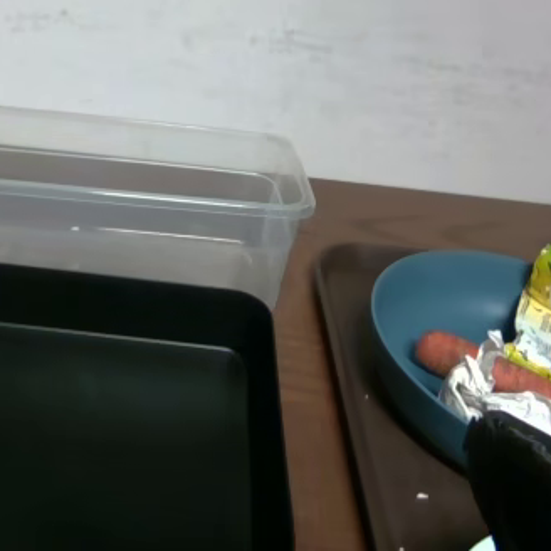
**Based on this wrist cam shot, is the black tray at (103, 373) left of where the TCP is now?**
yes

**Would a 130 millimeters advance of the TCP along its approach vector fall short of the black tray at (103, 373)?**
yes

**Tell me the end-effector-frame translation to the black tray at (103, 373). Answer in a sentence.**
The hand-frame displacement from the fingertips to the black tray at (103, 373) is 6.7 centimeters left, 13.6 centimeters down and 18.7 centimeters forward.

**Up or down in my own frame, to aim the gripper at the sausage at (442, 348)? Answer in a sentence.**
For pointing at the sausage at (442, 348), the required vertical shift in gripper coordinates is down.

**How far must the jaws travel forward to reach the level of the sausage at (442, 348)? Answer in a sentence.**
The axial distance from the jaws to the sausage at (442, 348) is 20.7 centimeters.

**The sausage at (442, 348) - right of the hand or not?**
yes

